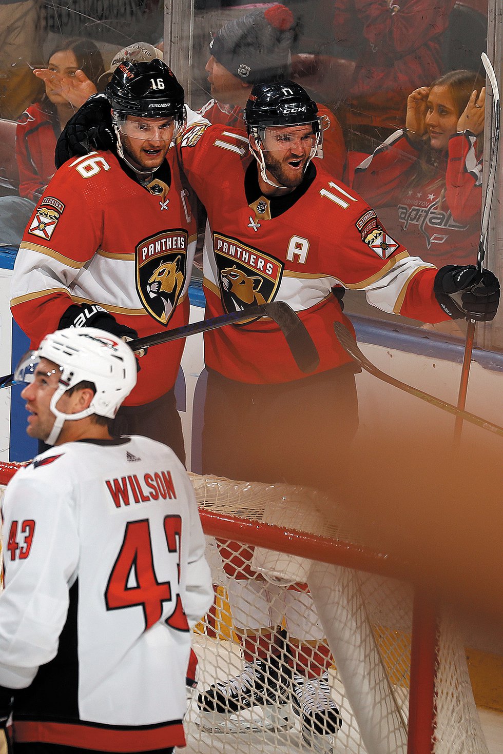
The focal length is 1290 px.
### Is pixel <28, 80> farther from the camera than the black hockey glove @ <99, 322>, or is it the other way around?
Pixel <28, 80>.

### Report the depth value at the black hockey helmet @ <146, 91>.
3.98m.

### The gray knit hat with pompom — depth?
4.55m.

### Depth to pixel <147, 228>, please.
4.22m.

### Let me know the depth of the hockey player in red jersey @ <120, 243>.
4.20m.

### how far is pixel <208, 381> from the hockey player in red jersey @ <120, 243> in real life
0.72m.

